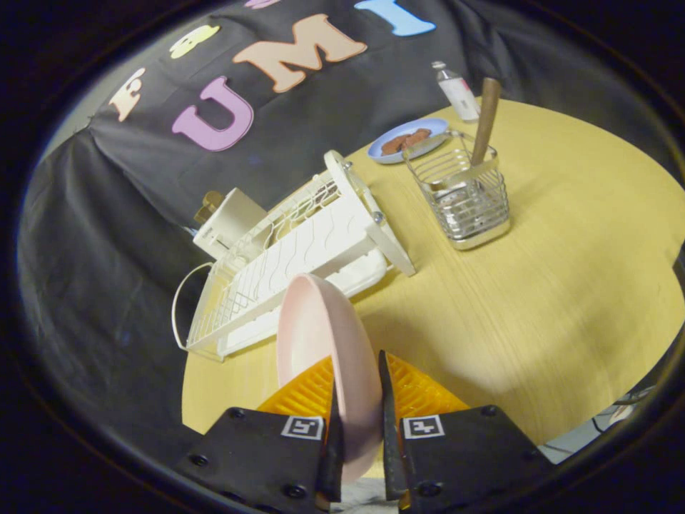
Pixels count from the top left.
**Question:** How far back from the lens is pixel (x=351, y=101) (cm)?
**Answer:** ~58.6 centimetres

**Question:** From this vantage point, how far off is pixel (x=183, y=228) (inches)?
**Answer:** ~34.4 inches

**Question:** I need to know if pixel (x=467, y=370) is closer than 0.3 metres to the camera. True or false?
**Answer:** True

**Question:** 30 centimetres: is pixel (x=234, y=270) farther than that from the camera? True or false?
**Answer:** True

